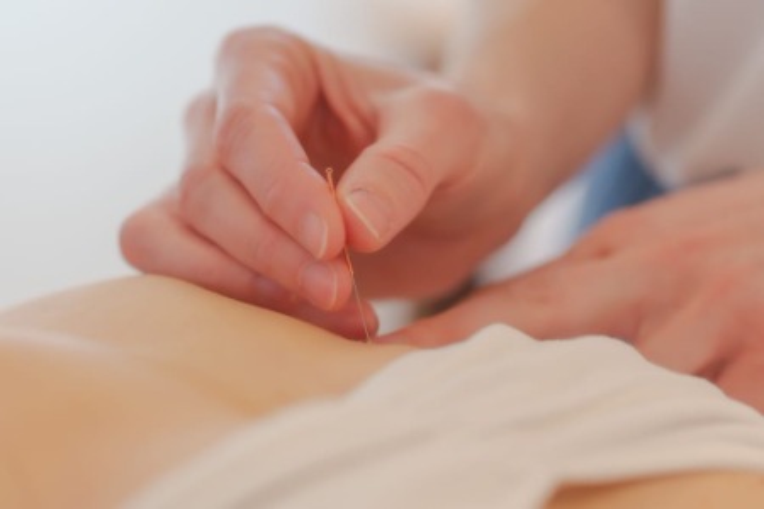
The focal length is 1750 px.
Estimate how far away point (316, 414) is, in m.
0.356
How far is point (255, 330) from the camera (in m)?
0.417
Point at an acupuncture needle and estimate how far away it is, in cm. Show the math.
Position in the image: (350, 263)
Opposite edges: (326, 168), (369, 341)
Span in the image = √((369 − 326)² + (341 − 168)²) = 178 px
True span ≈ 4.6 cm
Distance = focal length × true span ÷ span in the image = 1750 × 4.6 ÷ 178 = 45.2 cm
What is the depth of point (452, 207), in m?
0.533
